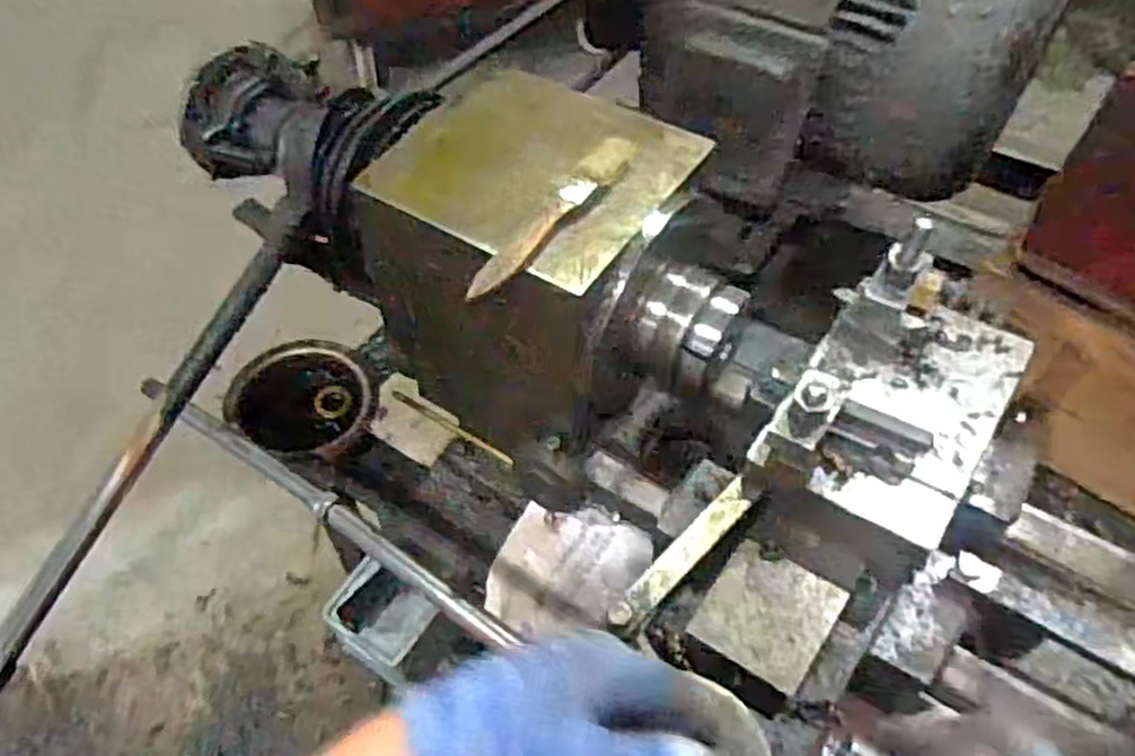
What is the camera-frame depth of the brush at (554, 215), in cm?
47.7
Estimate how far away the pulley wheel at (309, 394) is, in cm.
74.6
